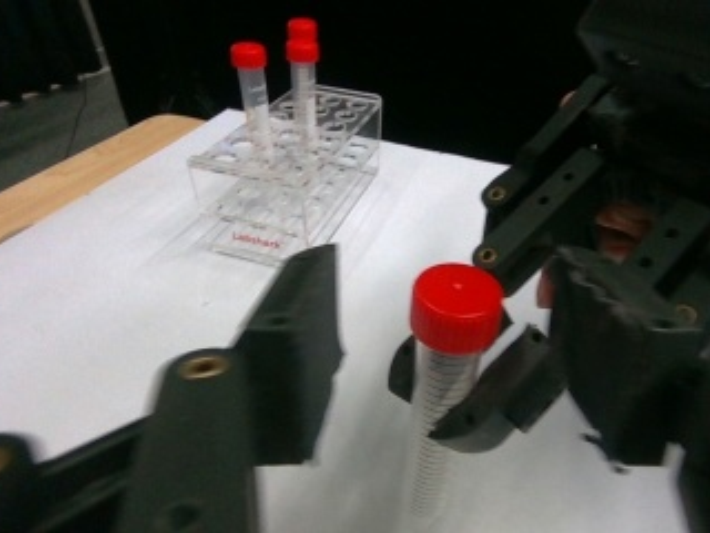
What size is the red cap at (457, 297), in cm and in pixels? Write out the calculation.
True span ~ 2.1 cm
Edge pixels: (457, 265), (457, 354)
Span in pixels = 354 - 265 = 89 px
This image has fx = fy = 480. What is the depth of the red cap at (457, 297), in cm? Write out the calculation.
Depth = focal length * true span / span in pixels = 480 * 2.1 / 89 = 11.3 cm
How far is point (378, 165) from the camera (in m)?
0.463
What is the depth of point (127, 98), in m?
1.312
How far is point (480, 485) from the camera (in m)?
0.227
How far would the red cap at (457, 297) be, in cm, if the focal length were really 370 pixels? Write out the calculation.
Depth = focal length * true span / span in pixels = 370 * 2.1 / 89 = 8.7 cm
